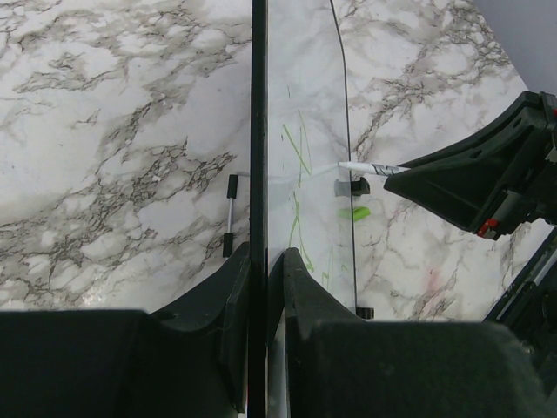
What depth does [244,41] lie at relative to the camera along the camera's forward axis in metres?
0.424

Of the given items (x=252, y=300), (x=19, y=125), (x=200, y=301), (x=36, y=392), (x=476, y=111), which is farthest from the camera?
(x=476, y=111)

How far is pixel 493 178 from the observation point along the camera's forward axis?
0.821 feet

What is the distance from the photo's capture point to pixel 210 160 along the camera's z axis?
0.379 metres

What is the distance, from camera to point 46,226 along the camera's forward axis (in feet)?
1.024

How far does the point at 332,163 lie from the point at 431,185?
3.33 inches

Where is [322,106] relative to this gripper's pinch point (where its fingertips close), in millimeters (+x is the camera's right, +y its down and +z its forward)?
(38, -100, 112)

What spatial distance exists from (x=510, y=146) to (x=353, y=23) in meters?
0.353

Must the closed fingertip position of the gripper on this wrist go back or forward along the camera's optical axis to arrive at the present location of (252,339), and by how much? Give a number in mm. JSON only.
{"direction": "back", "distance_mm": 36}

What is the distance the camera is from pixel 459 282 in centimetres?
47.7

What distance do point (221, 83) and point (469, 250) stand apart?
16.30 inches

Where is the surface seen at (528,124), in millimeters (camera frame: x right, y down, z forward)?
(161, -57, 219)

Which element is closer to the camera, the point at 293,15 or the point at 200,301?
the point at 200,301

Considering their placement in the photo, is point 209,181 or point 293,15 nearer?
point 293,15

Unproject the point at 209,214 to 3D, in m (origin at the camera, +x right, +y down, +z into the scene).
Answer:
(-0.077, 0.002, 0.368)

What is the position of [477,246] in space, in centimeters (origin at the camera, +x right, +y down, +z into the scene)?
(29.1, 5.0, 50.1)

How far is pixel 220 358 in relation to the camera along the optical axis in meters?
0.071

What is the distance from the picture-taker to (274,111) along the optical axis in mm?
147

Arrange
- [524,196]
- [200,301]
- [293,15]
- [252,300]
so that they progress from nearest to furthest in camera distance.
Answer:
1. [200,301]
2. [252,300]
3. [293,15]
4. [524,196]

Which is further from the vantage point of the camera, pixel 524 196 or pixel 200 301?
pixel 524 196

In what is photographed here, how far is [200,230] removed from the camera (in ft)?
1.185

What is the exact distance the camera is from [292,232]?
16.0 cm

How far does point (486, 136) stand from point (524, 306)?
15.05 inches

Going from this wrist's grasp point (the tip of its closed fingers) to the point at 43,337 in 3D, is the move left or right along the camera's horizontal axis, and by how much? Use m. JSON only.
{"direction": "left", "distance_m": 0.017}

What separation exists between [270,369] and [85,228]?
280 mm

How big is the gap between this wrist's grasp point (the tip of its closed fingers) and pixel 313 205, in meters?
0.069

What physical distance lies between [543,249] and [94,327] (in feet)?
2.255
